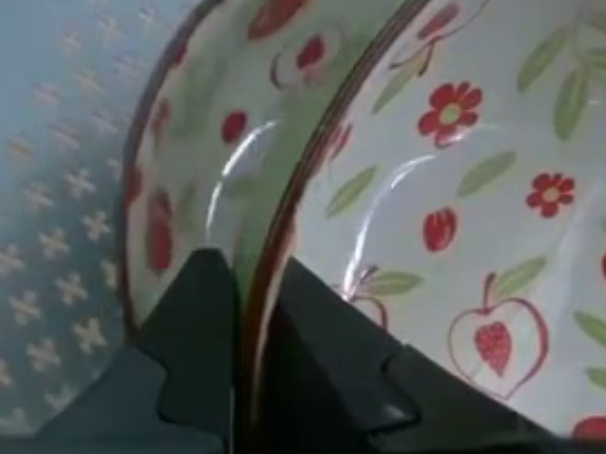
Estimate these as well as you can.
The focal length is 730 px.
the surface at [99, 267] z-depth (centimetres): 18.4
straight-line distance the surface at [19, 285] to the surface at [421, 213] (centimetres): 9.7
depth of the surface at [121, 334] (centimetres): 18.3
camera range to the surface at [421, 213] (centimetres): 14.9
